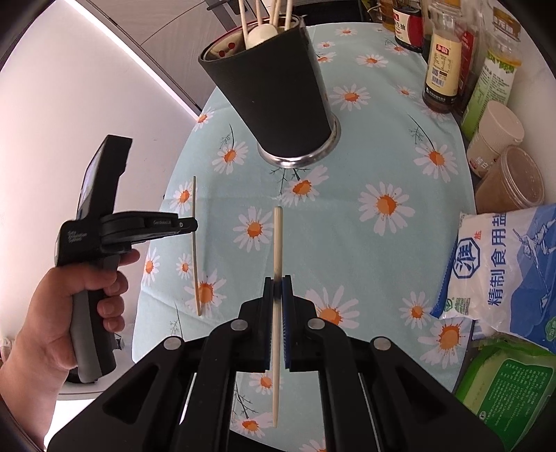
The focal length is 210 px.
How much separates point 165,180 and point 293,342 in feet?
5.532

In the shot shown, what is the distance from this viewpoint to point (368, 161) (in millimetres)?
226

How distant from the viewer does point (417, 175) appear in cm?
19.9

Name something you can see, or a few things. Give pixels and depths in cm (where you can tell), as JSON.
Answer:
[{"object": "green packet", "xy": [510, 389]}, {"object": "salt bag", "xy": [504, 271]}, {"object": "black utensil cup", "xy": [278, 93], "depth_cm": 16.1}, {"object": "table", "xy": [347, 222], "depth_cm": 21.7}]

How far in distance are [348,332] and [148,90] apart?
174.6 cm

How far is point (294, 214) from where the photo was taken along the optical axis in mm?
241

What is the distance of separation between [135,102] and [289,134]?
4.907 feet

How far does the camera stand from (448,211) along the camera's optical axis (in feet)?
0.574

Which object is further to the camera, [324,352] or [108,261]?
[108,261]

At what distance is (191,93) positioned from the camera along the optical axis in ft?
4.232

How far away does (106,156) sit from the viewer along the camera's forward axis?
0.433ft

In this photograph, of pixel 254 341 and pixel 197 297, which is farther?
pixel 197 297

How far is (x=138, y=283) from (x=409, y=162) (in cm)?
164.3

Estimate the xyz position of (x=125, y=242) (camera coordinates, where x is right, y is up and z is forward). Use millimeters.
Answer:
(-122, -10, 142)

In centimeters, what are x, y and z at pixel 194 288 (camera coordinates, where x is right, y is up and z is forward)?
(-10.9, -7.7, 26.4)

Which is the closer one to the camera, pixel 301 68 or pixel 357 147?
pixel 301 68

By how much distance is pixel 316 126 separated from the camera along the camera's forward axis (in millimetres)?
214

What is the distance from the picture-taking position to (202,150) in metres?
0.340
